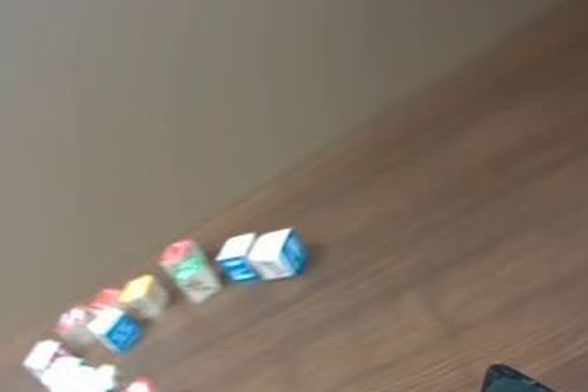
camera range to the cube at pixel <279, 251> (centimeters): 43.9
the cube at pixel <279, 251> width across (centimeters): 4.9
